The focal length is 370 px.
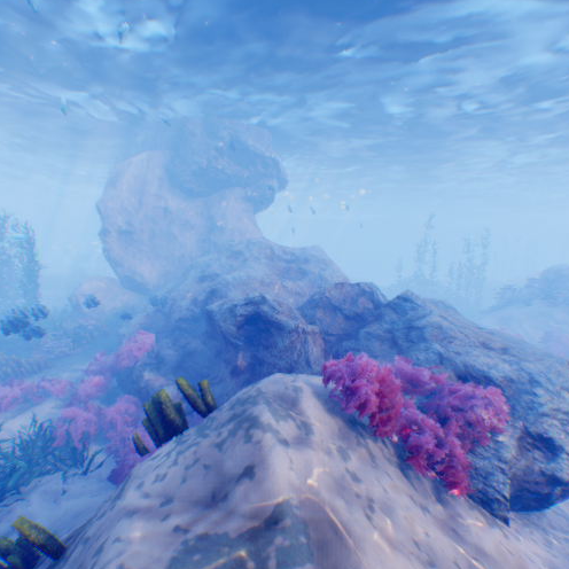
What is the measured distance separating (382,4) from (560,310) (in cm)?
1805

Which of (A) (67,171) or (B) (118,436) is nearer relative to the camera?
(B) (118,436)

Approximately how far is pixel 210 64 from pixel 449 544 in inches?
703

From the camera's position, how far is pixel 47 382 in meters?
11.2

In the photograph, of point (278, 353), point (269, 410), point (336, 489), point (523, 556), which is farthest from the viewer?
point (278, 353)

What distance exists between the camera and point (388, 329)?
942 cm

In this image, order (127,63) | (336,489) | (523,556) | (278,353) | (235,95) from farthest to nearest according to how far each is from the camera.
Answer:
(235,95)
(127,63)
(278,353)
(523,556)
(336,489)

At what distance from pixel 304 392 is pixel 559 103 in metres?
21.9

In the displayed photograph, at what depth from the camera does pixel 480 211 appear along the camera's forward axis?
61.3m

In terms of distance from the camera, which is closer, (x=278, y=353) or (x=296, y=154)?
(x=278, y=353)

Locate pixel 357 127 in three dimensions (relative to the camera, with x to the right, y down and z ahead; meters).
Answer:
(4.49, -9.53, 23.12)

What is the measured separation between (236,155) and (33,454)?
1824 cm

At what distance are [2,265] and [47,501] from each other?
17.6 metres

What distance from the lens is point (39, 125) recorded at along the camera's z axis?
2495 centimetres

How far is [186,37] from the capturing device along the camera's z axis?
14127 mm

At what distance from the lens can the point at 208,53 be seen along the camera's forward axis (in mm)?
15179

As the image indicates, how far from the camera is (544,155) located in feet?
90.3

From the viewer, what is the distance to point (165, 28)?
44.7 ft

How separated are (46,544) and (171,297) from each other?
12.6m

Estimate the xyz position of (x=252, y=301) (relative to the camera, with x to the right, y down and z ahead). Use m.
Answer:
(-0.79, 0.45, 9.31)

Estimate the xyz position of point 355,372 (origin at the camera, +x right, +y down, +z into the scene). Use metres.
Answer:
(0.93, 1.17, 4.76)

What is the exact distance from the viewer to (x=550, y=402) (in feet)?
20.1

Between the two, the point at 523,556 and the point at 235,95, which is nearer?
the point at 523,556
